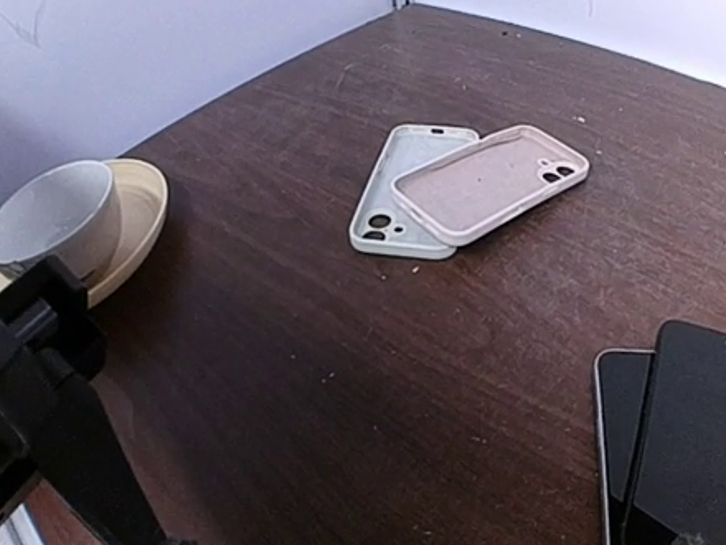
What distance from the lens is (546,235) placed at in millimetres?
371

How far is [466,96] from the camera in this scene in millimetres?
525

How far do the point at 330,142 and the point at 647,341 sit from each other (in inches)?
12.57

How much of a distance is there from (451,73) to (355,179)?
20.5 centimetres

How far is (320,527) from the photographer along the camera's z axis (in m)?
0.254

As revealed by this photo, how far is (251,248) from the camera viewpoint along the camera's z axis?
409mm

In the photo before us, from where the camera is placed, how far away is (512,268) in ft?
1.163

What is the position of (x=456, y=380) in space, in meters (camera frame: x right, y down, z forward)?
(0.051, 0.060, 0.301)

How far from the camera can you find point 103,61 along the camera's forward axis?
54.2cm

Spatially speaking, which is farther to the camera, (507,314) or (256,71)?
(256,71)

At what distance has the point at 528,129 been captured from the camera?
44.1cm

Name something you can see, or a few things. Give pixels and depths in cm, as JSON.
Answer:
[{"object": "cup", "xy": [51, 220], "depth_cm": 39.1}]

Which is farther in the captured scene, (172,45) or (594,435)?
(172,45)

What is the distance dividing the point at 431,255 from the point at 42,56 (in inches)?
17.80

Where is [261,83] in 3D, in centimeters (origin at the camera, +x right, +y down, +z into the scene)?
(-12.0, -21.7, 61.7)

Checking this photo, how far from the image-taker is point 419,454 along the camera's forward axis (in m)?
0.273

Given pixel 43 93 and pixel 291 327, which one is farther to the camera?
pixel 43 93

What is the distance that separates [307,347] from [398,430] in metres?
0.080
